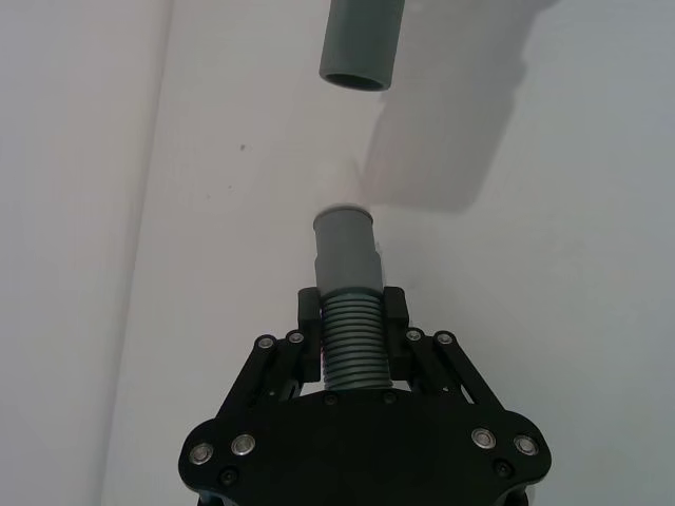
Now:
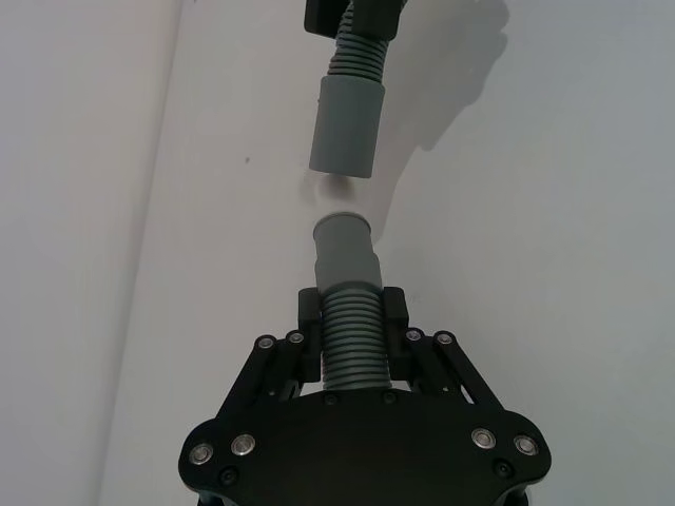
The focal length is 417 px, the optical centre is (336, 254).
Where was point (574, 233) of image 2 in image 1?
[581, 220]
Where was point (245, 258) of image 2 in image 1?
[243, 249]
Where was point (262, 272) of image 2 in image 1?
[260, 263]
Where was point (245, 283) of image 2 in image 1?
[243, 274]
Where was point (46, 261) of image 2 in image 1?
[44, 254]
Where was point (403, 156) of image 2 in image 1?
[403, 142]
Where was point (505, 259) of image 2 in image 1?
[509, 248]
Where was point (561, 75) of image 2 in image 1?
[568, 54]
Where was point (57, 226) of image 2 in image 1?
[54, 218]
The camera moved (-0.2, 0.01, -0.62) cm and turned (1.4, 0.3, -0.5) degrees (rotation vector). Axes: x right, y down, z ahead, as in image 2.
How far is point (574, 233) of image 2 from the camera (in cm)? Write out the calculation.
Same point in image 1: (581, 220)
Lens distortion: small
With the camera's turn undone = (581, 220) rotated by (-1.4, -0.3, 0.5) degrees = (578, 232)
Disparity in x = 578 − 574 = 4 px, too small to triangulate
Estimated depth ≈ 17.6 cm
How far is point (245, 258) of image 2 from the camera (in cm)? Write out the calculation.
Same point in image 1: (243, 249)
Lens distortion: small
With the camera's turn undone = (243, 249) rotated by (-1.4, -0.3, 0.5) degrees = (241, 258)
Disparity in x = 241 − 245 = -4 px, too small to triangulate
Estimated depth ≈ 32.4 cm
